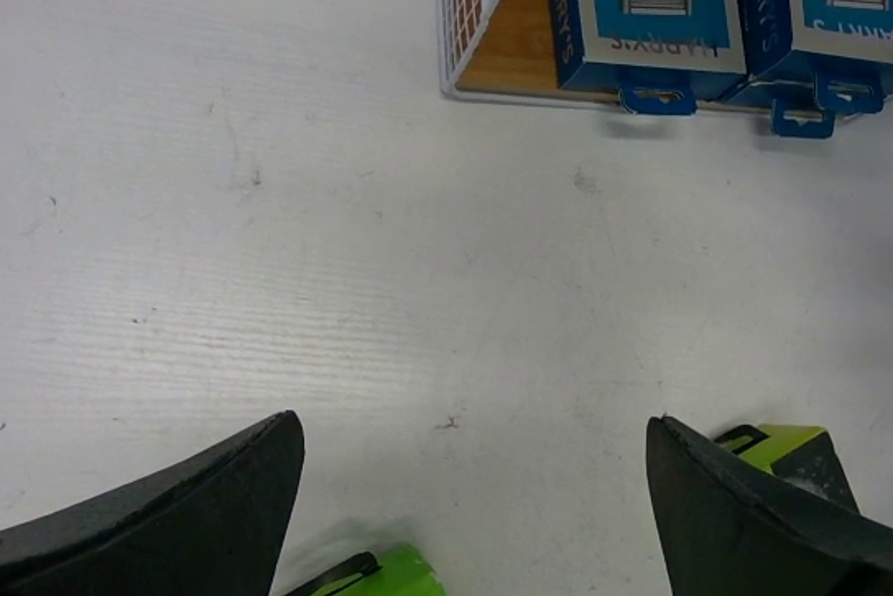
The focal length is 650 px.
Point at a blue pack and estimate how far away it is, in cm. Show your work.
Position in the image: (645, 18)
Endpoints: (555, 32), (740, 32)
Apparent size = 740 - 555 = 185 px
Physical size ~ 11.3 cm
Depth = focal length * physical size / apparent size = 650 * 11.3 / 185 = 39.7 cm
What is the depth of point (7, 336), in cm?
30.6
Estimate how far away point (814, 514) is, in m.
0.088
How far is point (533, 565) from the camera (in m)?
0.376
